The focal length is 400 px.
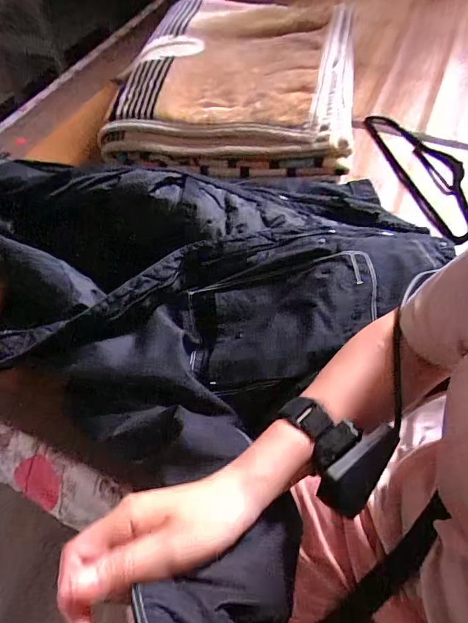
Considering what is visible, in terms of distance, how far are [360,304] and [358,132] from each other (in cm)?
51.9

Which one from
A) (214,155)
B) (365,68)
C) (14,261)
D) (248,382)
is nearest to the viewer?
(248,382)

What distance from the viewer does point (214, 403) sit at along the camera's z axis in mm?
498

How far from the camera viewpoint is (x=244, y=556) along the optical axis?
25.6 centimetres

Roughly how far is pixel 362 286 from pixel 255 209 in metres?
0.212

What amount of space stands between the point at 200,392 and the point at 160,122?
1.891 ft

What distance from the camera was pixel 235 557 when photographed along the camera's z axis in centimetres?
25.3

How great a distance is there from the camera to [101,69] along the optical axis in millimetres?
1100

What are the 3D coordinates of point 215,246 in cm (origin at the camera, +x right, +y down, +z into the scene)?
(-2.8, -9.7, 60.1)

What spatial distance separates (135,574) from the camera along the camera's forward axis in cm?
21.8

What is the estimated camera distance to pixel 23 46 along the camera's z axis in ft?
5.058

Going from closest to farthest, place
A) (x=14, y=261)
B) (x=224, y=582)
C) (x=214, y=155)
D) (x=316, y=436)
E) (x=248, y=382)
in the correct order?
(x=224, y=582)
(x=316, y=436)
(x=248, y=382)
(x=14, y=261)
(x=214, y=155)

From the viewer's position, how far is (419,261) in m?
0.593

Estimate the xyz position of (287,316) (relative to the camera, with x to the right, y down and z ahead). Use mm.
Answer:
(72, 7, 550)

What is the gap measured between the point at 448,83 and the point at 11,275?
1.101 m

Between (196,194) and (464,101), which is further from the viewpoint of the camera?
(464,101)

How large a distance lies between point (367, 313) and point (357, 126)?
559 mm

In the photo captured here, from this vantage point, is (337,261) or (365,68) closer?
(337,261)

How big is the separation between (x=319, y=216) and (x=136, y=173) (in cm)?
30.3

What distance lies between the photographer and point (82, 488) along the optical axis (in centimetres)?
52.0

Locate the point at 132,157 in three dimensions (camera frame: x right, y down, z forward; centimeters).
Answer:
(-21.3, -32.3, 84.2)

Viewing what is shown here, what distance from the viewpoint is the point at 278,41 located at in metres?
0.906
